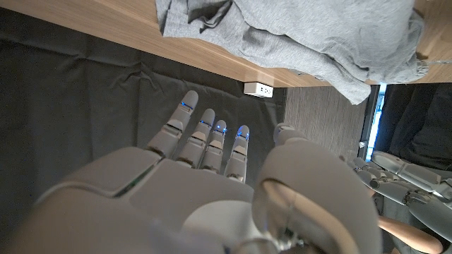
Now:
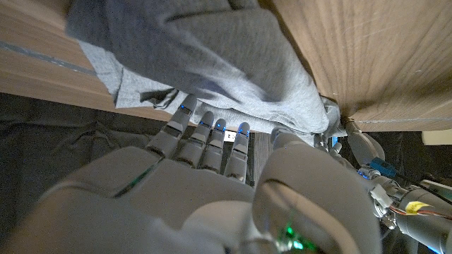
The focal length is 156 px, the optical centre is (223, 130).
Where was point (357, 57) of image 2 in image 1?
out of view
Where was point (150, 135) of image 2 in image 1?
[186, 82]
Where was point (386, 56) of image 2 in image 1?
out of view
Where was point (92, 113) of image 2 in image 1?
[137, 53]
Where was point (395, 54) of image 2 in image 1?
out of view
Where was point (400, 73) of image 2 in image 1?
out of view
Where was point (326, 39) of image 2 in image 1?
out of view
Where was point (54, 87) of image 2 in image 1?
[108, 15]
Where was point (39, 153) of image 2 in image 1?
[100, 87]
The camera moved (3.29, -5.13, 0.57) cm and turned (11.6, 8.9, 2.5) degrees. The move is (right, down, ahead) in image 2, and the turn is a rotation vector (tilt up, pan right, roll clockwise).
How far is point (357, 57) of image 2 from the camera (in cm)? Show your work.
Match in image 1: out of view, so can't triangulate
Depth by eye ~ 12.7 cm
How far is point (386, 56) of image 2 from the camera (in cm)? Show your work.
Match in image 1: out of view, so can't triangulate
Depth by eye ~ 12.3 cm
